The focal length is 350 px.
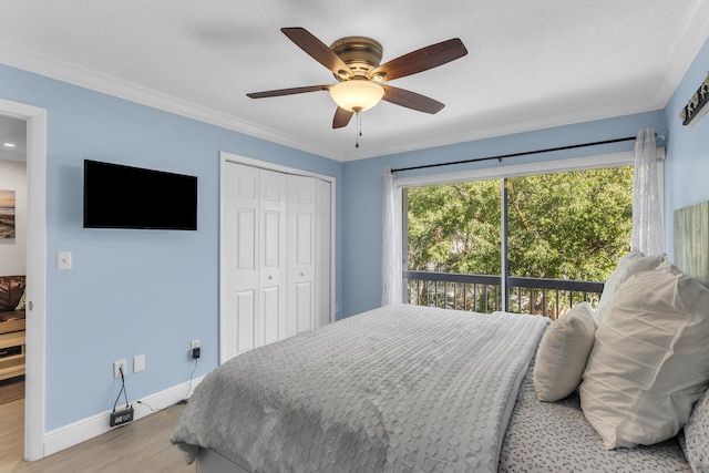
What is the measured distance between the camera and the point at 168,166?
2893mm

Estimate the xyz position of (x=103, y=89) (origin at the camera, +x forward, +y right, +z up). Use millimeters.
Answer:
(2484, -1787, 1049)

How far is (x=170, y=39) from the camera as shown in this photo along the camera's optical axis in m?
2.01

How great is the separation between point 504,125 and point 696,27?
1.68 metres

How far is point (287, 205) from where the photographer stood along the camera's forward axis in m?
3.97

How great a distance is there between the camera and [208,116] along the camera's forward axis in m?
3.13

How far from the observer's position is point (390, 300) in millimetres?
4074

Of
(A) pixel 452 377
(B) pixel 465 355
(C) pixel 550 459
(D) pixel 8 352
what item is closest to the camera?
(C) pixel 550 459

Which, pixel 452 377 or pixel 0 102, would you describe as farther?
pixel 0 102

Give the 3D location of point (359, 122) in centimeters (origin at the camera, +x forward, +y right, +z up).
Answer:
(335, 5, 110)

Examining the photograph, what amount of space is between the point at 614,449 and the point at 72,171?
124 inches

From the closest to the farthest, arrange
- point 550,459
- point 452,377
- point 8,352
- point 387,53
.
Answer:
point 550,459 → point 452,377 → point 387,53 → point 8,352

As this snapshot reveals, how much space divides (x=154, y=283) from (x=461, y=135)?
3238 mm

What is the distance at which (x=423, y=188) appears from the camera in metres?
4.68

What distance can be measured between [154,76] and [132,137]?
506 mm

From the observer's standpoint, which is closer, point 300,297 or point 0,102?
point 0,102

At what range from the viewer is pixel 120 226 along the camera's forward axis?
8.16 ft

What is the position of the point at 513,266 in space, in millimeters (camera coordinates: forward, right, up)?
(4227, 1926, -362)

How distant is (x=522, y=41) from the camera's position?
6.61 feet

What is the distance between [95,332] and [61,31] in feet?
6.23

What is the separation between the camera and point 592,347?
126cm

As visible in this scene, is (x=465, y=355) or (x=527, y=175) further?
(x=527, y=175)

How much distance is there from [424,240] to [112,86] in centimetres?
380
